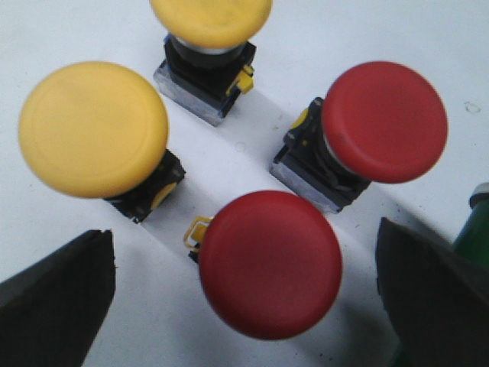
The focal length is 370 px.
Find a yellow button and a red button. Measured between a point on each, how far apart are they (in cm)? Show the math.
Yellow button: pixel (94, 126), depth: about 9.8 cm
Red button: pixel (270, 255), depth: about 9.6 cm
Gap across the image: about 5.7 cm
Depth gap = 9.8 - 9.6 = 0.2 cm
Straight-line distance = sqrt(gap across the image^2 + depth gap^2) = sqrt(5.7^2 + 0.2^2) = 5.7 cm
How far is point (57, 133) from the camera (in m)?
0.096
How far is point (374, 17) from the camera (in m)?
0.208
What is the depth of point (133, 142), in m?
0.098
